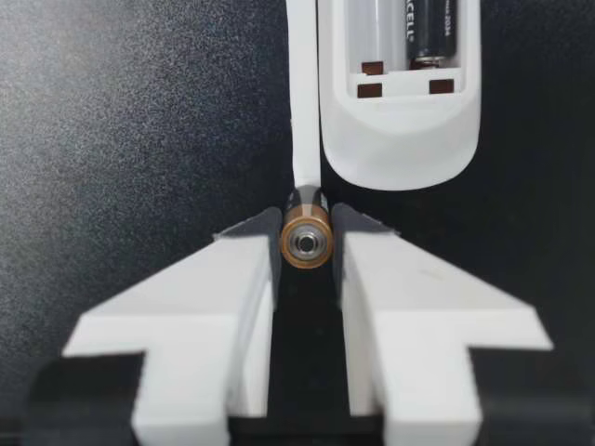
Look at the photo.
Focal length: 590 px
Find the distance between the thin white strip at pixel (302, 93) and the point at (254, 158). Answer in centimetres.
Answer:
about 2.6 cm
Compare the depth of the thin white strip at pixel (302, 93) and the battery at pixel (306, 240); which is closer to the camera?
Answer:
the battery
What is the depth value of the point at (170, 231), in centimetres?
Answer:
about 19.7 cm
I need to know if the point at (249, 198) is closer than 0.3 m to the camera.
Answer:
yes
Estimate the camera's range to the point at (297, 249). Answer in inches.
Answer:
about 5.2 in
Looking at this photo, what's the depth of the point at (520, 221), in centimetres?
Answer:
about 19.5 cm
